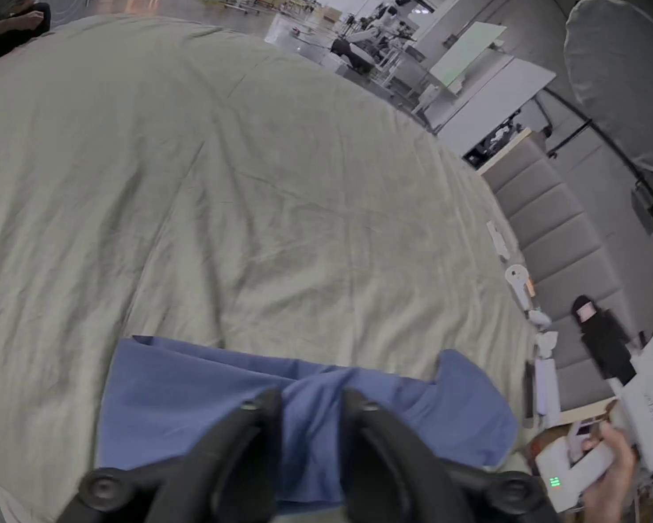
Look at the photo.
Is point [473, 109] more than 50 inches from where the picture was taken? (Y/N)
Y
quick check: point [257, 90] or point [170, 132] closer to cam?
point [170, 132]
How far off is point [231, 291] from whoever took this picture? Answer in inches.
7.9 inches
